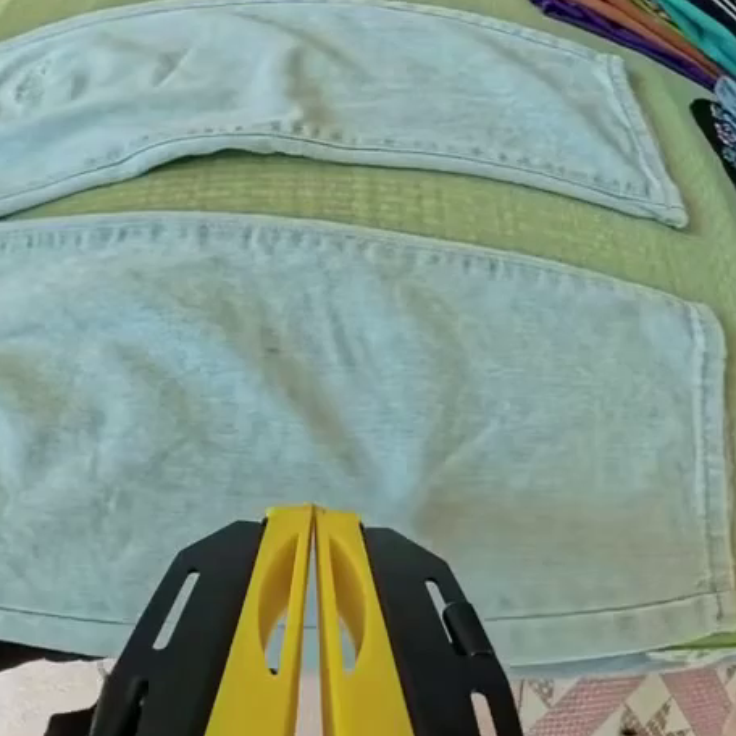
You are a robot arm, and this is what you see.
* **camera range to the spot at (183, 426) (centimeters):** 18.1
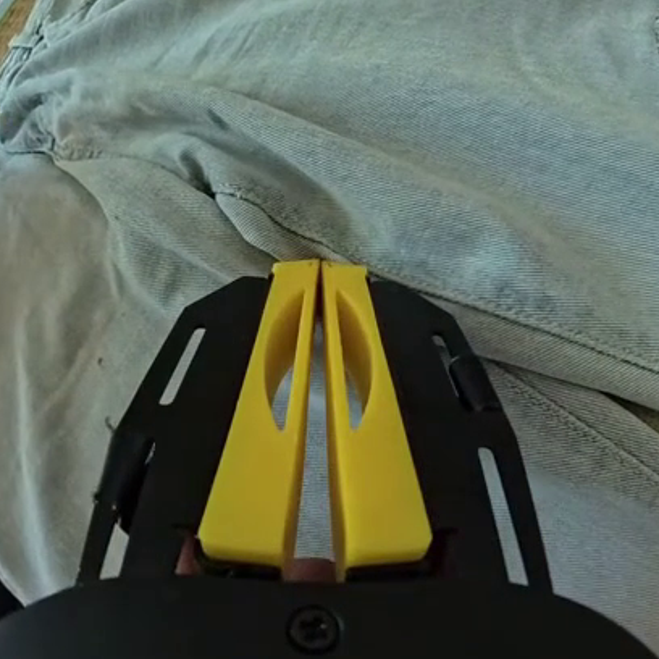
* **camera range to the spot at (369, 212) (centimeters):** 17.4
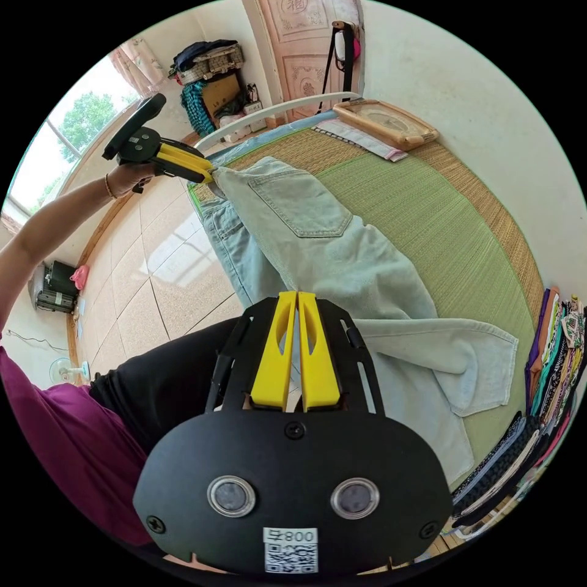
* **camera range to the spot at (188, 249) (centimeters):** 103.8
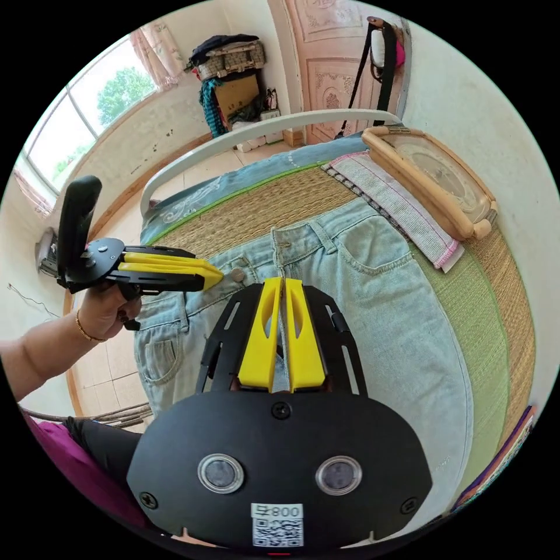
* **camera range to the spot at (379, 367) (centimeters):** 17.5
